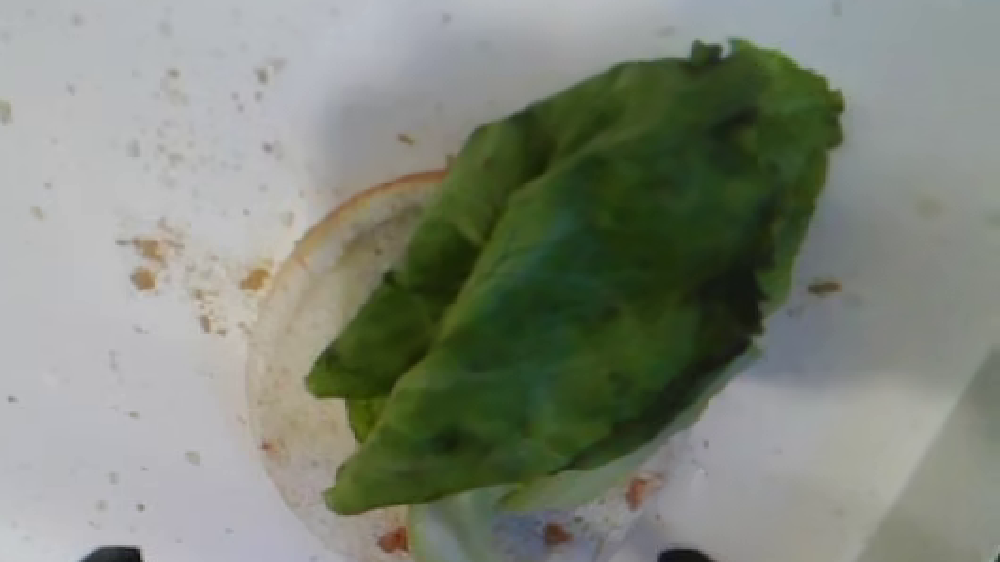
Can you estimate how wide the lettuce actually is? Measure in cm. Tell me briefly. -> About 5.7 cm, judging by the image.
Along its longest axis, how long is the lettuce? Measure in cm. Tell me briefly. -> Best guess, 10.4 cm.
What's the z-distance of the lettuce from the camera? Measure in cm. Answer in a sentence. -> It's 14.8 cm away.
